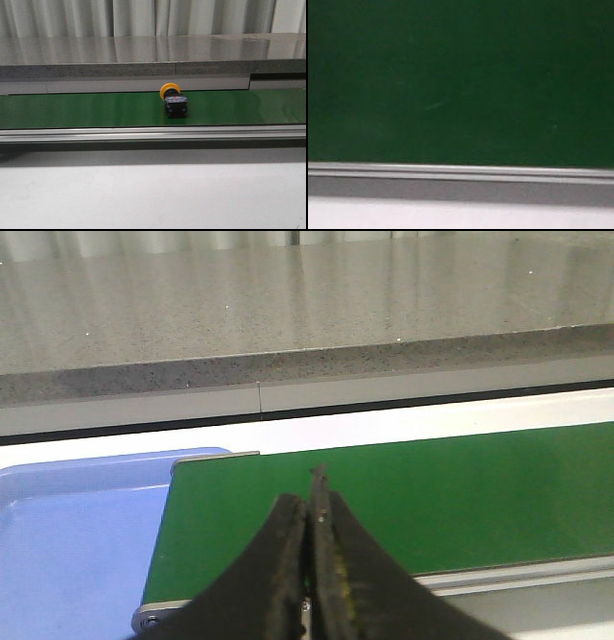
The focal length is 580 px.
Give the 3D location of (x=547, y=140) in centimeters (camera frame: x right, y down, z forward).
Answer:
(4.5, 1.3, 29.9)

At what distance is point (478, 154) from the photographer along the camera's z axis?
0.30 meters

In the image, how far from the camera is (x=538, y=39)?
12.72 inches

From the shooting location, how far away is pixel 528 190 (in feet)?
1.19

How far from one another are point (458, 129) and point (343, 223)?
120 mm

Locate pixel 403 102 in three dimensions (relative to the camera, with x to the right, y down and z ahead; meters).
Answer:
(-0.032, -0.006, 0.327)

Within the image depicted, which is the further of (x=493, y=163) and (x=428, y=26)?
(x=428, y=26)

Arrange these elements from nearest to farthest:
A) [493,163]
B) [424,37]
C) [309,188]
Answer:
[493,163] → [424,37] → [309,188]

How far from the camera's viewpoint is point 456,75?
0.33 metres

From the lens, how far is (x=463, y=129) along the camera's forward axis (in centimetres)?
31.2

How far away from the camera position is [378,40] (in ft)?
1.14

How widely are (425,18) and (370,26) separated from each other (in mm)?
34

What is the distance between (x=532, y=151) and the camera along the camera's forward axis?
0.30 m

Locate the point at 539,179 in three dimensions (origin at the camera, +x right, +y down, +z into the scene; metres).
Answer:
(0.041, 0.034, 0.303)

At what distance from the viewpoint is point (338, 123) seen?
33.1 cm

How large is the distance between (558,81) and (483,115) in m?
0.04

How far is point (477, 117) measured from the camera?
12.33 inches

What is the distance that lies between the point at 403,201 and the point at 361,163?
6.8 centimetres

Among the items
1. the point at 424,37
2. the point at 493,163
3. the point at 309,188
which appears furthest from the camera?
the point at 309,188

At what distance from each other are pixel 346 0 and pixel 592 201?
0.19m

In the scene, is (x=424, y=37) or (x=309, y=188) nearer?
(x=424, y=37)

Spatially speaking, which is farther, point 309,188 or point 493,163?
point 309,188
